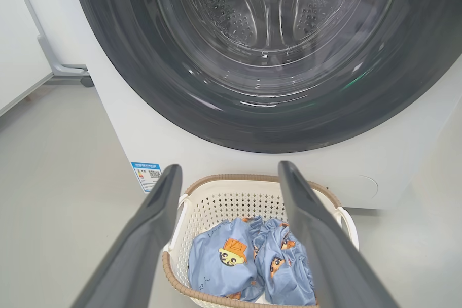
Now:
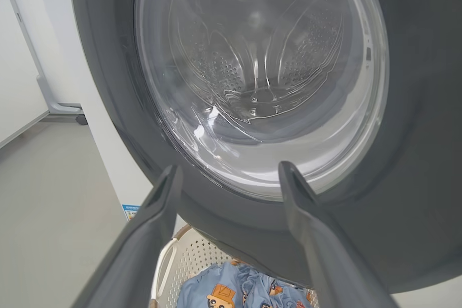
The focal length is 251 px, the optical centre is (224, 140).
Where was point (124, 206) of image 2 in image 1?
[133, 164]
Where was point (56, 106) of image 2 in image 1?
[59, 68]
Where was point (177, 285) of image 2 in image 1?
[189, 239]
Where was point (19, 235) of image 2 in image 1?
[32, 194]
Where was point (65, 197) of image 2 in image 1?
[74, 158]
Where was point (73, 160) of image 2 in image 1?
[81, 122]
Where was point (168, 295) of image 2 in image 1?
[180, 248]
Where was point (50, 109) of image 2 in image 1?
[54, 71]
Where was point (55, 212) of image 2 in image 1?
[65, 173]
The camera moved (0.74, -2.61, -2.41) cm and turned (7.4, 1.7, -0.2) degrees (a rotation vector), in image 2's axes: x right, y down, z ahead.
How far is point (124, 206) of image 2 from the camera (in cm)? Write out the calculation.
In image 1: (133, 164)
Lens distortion: small
Corrected for the turn = (133, 164) rotated by (-7.4, -1.7, 0.2) degrees = (122, 197)
Parallax in y = 197 - 206 = -9 px, too small to triangulate
Estimated depth ≈ 57.4 cm
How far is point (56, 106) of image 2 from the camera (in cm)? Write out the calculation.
In image 1: (59, 68)
Lens distortion: small
Corrected for the turn = (59, 68) rotated by (-7.4, -1.7, 0.2) degrees = (53, 100)
Parallax in y = 100 - 106 = -6 px, too small to triangulate
Estimated depth ≈ 116.1 cm
